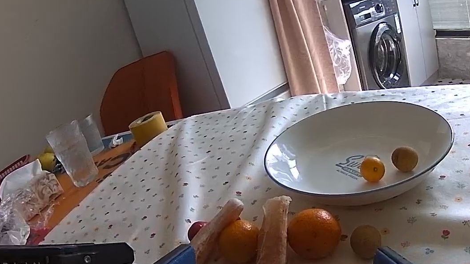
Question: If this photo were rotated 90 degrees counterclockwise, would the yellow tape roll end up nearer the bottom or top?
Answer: Bottom

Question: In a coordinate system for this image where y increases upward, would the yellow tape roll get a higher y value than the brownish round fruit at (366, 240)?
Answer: Yes

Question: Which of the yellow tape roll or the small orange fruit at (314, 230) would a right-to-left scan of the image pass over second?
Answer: The yellow tape roll

